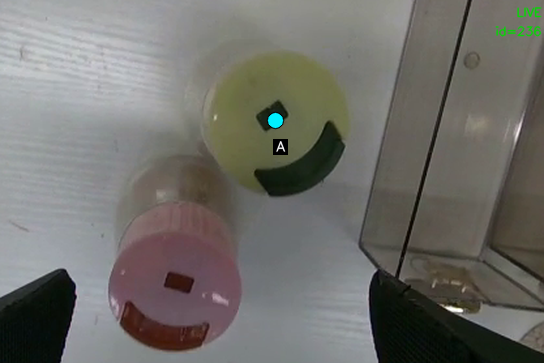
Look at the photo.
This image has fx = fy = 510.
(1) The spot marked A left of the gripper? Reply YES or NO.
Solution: NO
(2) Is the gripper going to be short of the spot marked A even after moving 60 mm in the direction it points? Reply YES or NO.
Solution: NO
